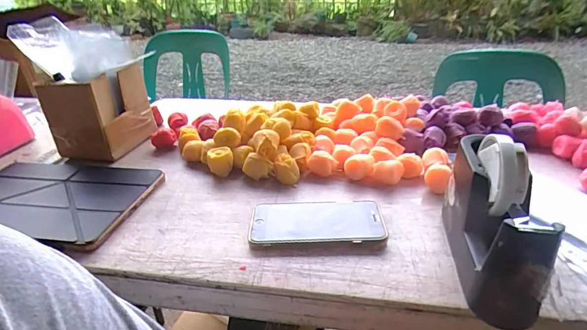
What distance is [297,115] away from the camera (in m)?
0.661

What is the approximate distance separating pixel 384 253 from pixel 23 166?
1.833ft

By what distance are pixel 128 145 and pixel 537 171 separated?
0.649m

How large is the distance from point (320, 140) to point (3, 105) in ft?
1.830

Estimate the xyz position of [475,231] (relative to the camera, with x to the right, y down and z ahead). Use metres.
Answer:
(0.177, 0.065, 0.376)

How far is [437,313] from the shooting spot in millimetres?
367

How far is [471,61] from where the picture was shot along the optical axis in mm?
1169

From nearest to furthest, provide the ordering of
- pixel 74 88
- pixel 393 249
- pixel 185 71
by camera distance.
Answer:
pixel 393 249, pixel 74 88, pixel 185 71

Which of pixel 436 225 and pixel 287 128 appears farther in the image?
pixel 287 128

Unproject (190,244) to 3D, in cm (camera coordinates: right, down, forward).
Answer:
(-11.8, 9.1, 44.3)

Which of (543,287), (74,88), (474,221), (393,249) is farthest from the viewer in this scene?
(74,88)

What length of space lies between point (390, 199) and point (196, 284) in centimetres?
27.0

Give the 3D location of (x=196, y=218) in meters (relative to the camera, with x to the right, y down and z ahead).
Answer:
(-0.123, 0.068, 0.487)

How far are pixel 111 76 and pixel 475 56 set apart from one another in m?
1.036

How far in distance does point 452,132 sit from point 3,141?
783 millimetres

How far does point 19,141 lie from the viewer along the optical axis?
688 mm

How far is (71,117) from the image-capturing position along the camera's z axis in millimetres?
609

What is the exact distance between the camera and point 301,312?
389 mm

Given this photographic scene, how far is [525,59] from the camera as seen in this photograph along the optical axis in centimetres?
113.8

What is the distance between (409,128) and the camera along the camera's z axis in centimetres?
65.2

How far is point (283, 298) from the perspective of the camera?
38.8 cm

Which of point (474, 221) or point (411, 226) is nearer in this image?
point (474, 221)
